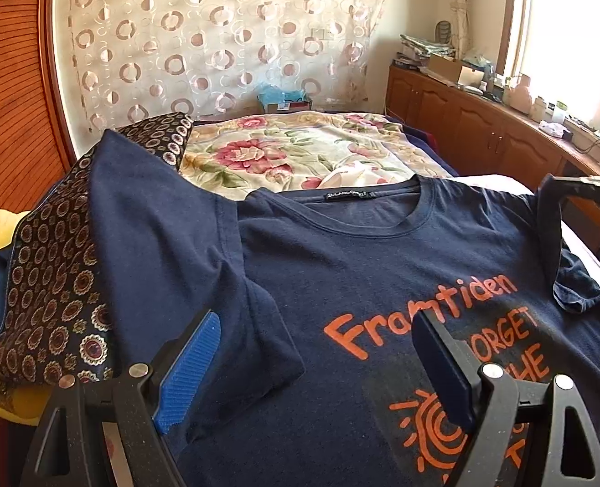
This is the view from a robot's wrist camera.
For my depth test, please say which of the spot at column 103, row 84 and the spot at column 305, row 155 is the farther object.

spot at column 103, row 84

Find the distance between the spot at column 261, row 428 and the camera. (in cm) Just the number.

14.2

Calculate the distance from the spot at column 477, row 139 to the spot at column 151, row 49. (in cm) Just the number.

204.2

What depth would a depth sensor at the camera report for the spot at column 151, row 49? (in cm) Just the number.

129.1

